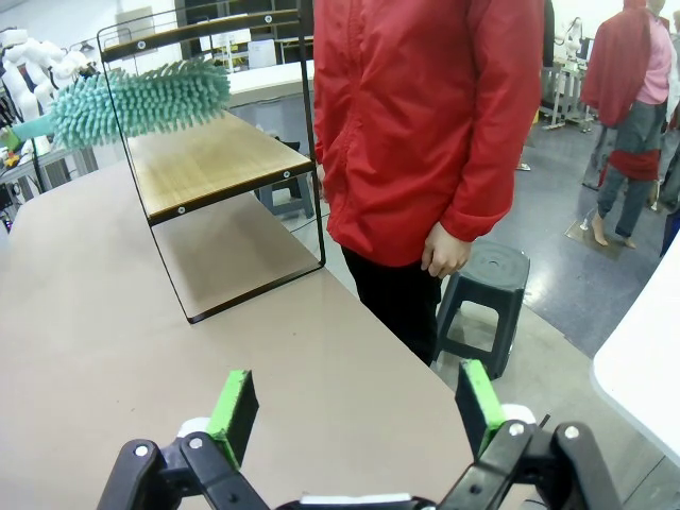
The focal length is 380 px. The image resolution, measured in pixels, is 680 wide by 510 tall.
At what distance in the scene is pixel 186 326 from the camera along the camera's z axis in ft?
1.527

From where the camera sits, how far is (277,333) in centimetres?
45.4

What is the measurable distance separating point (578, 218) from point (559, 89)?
8.034ft

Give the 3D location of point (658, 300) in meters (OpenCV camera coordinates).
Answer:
(0.494, 0.056, 0.443)

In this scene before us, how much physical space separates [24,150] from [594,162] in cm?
413.9

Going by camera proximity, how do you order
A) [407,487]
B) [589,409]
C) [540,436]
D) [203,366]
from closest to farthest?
[540,436]
[407,487]
[203,366]
[589,409]

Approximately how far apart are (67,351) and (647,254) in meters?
2.715

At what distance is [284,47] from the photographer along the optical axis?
5.558 meters

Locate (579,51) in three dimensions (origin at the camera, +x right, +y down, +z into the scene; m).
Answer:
(2.803, -2.487, 3.342)

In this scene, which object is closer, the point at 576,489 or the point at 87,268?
the point at 576,489

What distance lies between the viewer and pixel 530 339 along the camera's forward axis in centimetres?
142.9

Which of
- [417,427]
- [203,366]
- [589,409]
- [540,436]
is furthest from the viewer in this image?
[589,409]

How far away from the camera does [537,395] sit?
1.212 metres

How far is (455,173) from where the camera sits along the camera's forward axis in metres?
0.553

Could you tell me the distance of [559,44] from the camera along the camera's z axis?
10.968 ft

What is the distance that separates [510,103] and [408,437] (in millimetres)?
427

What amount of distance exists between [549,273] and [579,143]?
252.6cm

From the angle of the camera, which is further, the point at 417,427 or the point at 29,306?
the point at 29,306

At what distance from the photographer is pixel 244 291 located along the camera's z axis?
516 mm

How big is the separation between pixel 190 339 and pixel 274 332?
0.356 ft

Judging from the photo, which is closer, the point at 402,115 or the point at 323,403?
the point at 323,403

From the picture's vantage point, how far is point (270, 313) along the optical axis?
0.480m

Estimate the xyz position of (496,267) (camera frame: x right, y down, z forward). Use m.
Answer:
(0.528, 0.010, 1.216)
